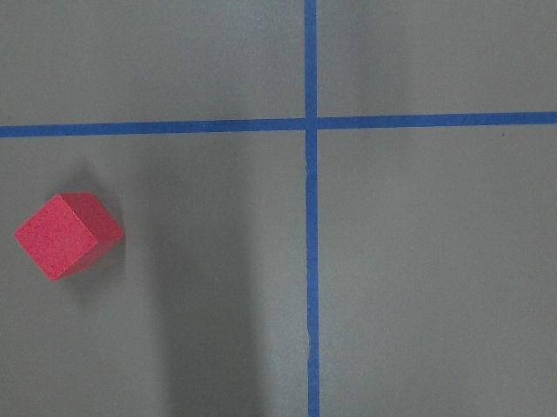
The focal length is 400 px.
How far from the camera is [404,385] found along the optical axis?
35.9cm

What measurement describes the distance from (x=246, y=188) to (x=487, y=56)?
9.06 inches

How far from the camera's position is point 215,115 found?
0.349 metres

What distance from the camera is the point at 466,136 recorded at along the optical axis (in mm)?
339

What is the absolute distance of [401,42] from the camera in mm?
336

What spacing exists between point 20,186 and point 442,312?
39.4 cm

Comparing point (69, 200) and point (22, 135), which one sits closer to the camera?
point (69, 200)

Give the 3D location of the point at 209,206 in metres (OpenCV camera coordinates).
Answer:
(-0.061, -0.001, 0.356)

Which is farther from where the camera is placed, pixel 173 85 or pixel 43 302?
pixel 43 302

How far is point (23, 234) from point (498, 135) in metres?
0.397

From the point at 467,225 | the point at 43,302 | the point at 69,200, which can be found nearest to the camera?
the point at 69,200

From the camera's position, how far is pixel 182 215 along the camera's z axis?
1.173 ft

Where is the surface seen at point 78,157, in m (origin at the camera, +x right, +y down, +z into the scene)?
(-0.178, -0.044, 0.358)

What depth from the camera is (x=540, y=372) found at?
0.352 meters

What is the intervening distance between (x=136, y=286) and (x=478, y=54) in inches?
14.09

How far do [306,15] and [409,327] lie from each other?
0.932ft

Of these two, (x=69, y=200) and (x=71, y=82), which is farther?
(x=71, y=82)

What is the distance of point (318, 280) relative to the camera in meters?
0.356

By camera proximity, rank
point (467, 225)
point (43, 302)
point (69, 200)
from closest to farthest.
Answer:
point (69, 200), point (467, 225), point (43, 302)

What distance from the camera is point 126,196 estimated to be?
359 millimetres

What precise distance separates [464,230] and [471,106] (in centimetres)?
10.6

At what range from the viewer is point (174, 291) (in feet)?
1.192

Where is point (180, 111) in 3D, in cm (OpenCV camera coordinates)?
(-8.5, -8.3, 35.0)
